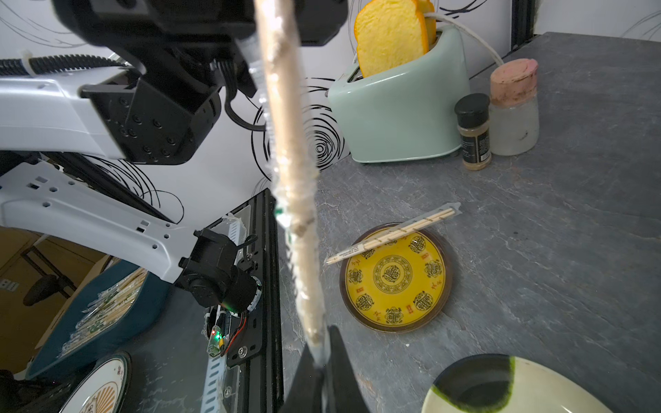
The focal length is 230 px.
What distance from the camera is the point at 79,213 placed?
26.3 cm

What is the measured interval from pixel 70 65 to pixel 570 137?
1.856 feet

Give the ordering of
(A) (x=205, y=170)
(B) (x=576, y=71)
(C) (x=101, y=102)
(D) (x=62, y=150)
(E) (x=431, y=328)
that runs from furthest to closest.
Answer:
1. (A) (x=205, y=170)
2. (B) (x=576, y=71)
3. (E) (x=431, y=328)
4. (D) (x=62, y=150)
5. (C) (x=101, y=102)

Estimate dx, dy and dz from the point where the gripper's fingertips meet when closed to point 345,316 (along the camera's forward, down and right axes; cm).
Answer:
(23.0, 9.6, 3.0)

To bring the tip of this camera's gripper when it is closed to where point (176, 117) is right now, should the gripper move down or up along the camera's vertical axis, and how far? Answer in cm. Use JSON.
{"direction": "up", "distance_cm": 10.8}

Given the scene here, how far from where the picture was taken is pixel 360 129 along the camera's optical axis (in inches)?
16.93

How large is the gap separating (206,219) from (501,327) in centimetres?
70.3

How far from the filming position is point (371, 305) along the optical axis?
0.313 m

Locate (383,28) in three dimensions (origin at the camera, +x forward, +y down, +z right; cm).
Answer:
(33.9, -24.2, 8.8)

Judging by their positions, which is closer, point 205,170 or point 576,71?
point 576,71

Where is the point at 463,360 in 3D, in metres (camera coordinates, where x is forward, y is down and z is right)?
(0.222, 0.139, 0.135)

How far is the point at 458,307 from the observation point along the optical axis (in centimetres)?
26.7

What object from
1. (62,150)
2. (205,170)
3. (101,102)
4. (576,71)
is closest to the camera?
(101,102)

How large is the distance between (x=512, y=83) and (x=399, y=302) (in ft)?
0.972

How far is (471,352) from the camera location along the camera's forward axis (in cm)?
23.8

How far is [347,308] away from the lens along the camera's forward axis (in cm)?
31.1

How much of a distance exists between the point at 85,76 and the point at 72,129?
0.040 m

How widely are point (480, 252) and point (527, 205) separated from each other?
0.287ft

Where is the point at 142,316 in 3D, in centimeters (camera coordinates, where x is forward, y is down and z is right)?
(50.0, 22.5, -39.3)

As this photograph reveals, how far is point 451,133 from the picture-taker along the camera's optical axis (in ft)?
1.190

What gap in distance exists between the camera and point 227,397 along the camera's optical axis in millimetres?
331

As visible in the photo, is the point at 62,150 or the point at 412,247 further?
the point at 412,247

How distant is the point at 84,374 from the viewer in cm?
51.7

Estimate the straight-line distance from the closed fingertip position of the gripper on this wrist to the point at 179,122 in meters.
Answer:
0.163

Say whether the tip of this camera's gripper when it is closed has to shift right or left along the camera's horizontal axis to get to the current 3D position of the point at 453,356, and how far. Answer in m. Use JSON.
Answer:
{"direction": "right", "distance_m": 0.136}

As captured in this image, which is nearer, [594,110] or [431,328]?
[431,328]

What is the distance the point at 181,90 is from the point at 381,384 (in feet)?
1.067
